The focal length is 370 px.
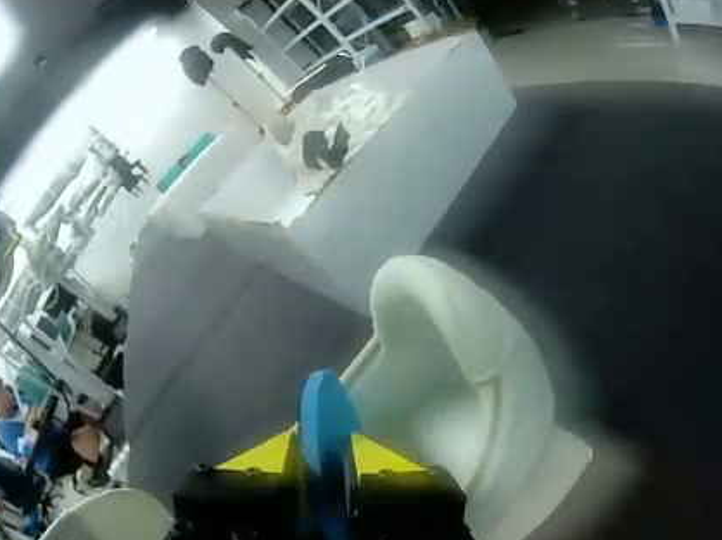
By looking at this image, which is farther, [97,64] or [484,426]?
[97,64]

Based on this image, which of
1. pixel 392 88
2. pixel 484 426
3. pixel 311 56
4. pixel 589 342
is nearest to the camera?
pixel 484 426

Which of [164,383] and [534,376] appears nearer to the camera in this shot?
[534,376]

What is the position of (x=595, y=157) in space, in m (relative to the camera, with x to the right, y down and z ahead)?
(0.187, -0.092, 0.237)

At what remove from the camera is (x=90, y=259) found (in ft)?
10.897

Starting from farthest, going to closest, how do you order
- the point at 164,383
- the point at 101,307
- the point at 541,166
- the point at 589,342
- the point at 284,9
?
the point at 284,9 → the point at 101,307 → the point at 164,383 → the point at 541,166 → the point at 589,342

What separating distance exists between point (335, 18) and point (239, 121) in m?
1.745

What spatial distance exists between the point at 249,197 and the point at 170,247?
2.437 feet

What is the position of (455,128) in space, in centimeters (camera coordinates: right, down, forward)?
(8.5, -12.6, 30.2)

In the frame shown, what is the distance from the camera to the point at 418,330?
113 millimetres

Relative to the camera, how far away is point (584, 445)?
0.131m

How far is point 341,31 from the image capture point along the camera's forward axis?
3434 mm

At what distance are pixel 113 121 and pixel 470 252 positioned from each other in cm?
451.1

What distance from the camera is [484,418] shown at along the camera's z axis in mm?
90

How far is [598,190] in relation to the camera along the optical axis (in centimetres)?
21.8

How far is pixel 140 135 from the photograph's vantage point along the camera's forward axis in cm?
346.4

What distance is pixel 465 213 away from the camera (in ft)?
0.969

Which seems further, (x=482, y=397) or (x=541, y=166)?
(x=541, y=166)

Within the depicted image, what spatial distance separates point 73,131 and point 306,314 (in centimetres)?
448.5

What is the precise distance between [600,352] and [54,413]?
2430 mm

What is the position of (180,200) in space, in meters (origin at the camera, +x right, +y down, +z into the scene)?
(-0.457, -0.185, 0.842)

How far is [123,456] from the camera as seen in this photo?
1.416 m

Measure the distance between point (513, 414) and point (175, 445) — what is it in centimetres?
38.5
